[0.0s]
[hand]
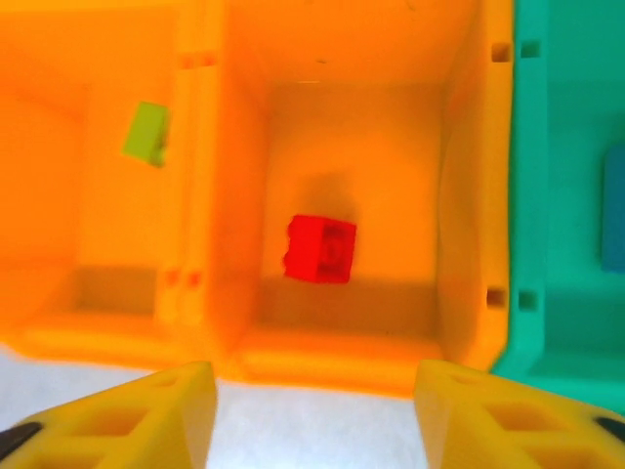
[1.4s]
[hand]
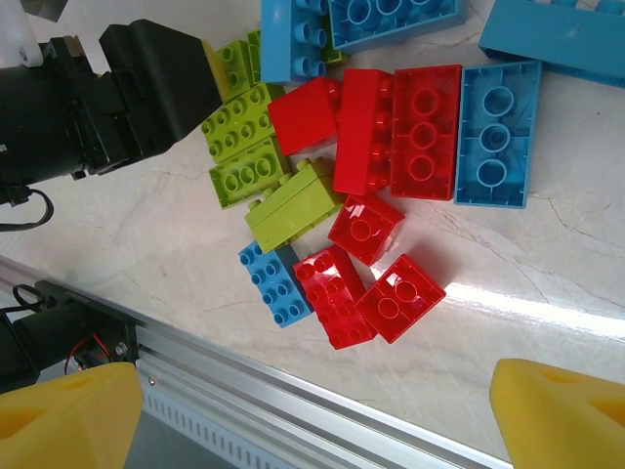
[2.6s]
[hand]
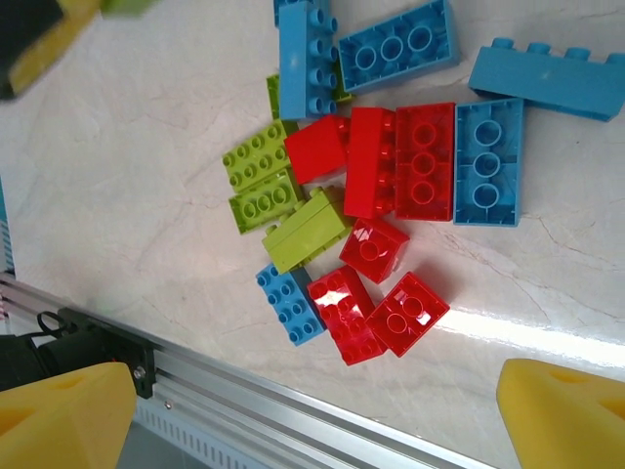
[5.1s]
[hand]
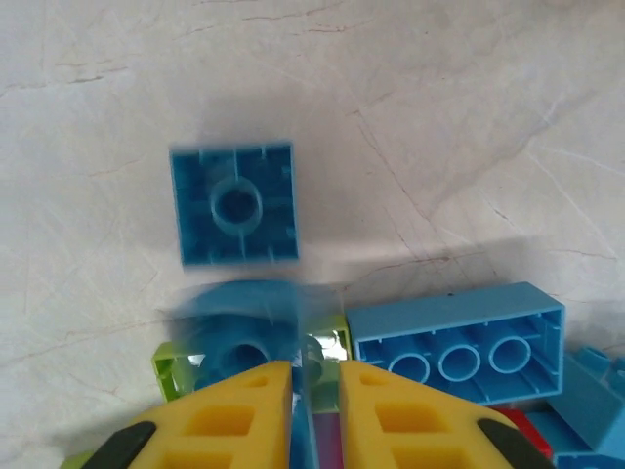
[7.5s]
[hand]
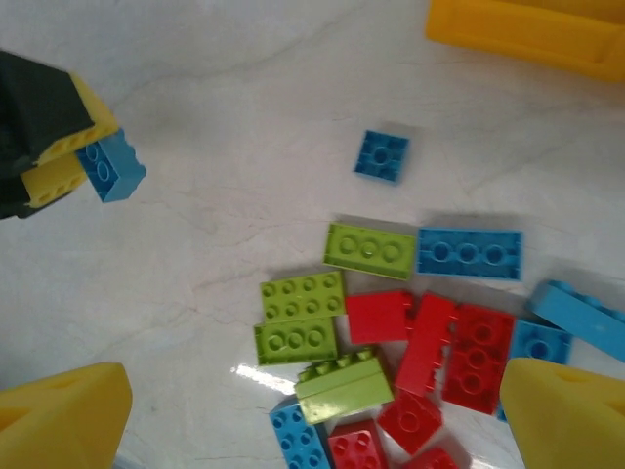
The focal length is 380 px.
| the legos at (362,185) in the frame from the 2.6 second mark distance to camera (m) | 0.227 |
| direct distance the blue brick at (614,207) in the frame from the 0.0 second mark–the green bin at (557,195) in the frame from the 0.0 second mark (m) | 0.027 |
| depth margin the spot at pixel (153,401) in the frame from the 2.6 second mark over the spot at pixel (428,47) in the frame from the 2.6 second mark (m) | 0.241 |
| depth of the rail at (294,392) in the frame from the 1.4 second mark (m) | 0.311 |
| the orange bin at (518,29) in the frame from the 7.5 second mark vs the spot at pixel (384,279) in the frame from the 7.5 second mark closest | orange bin at (518,29) in the frame from the 7.5 second mark |
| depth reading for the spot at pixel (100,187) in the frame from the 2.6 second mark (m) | 0.435 |
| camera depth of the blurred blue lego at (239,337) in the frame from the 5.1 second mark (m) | 0.122 |
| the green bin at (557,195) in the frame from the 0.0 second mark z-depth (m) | 0.201 |
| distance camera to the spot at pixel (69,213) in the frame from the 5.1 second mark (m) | 0.122 |
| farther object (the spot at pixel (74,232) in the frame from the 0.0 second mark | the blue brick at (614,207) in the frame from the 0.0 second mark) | spot at pixel (74,232) in the frame from the 0.0 second mark |
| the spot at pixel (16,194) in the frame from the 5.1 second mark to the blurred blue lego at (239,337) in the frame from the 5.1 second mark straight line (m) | 0.083 |
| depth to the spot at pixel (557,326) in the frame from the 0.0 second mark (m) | 0.200 |
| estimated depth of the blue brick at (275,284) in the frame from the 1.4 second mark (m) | 0.269 |
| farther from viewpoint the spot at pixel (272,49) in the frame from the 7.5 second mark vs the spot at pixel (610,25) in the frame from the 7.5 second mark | spot at pixel (272,49) in the frame from the 7.5 second mark |
